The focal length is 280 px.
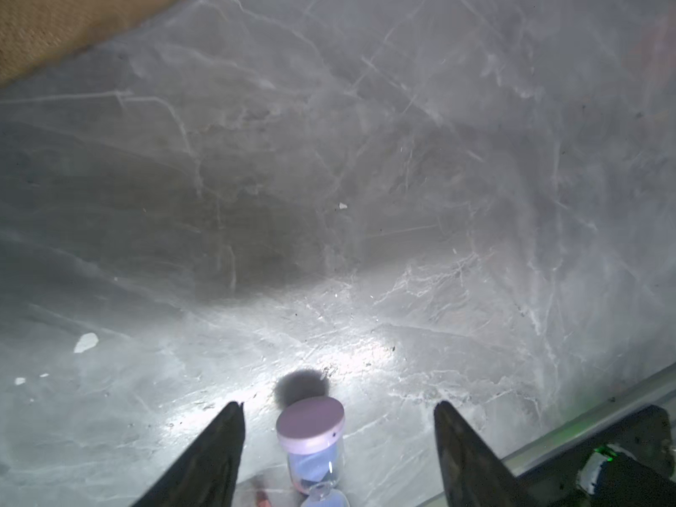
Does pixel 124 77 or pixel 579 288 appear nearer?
pixel 124 77

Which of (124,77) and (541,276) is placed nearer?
(124,77)

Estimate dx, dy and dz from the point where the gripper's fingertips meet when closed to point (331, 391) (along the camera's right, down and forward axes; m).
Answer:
(-0.007, 0.044, 0.111)

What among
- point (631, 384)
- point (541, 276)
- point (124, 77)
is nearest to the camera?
point (124, 77)

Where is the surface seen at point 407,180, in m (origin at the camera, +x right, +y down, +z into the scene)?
(0.054, -0.053, 0.220)

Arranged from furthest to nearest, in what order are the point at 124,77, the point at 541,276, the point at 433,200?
the point at 541,276 > the point at 433,200 > the point at 124,77

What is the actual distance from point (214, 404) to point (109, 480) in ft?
0.227

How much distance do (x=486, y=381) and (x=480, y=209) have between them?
138mm

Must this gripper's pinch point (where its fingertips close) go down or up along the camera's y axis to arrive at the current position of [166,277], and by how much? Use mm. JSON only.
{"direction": "up", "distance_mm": 37}

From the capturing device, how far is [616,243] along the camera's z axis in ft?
0.905

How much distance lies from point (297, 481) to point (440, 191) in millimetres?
217

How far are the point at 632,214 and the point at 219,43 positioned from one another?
0.399 meters

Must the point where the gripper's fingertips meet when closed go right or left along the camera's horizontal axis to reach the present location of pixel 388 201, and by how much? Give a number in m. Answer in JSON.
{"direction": "right", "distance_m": 0.036}

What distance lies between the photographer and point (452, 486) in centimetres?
8.2

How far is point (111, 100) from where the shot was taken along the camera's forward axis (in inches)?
6.80

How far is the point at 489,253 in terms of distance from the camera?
23.9 centimetres

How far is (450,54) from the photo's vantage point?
228 mm

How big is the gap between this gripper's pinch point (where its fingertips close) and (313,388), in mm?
117

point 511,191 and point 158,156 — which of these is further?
point 511,191

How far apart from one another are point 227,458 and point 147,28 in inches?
8.82

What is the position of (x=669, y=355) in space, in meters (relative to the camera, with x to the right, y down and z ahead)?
(0.358, 0.103, 0.296)

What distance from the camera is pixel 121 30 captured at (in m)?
0.173

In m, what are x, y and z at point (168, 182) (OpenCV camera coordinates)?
(-0.106, -0.042, 0.180)

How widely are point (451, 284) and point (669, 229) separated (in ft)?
0.902

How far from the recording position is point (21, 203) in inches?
6.41

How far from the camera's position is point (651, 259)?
28.8 centimetres

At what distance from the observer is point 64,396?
0.552 feet
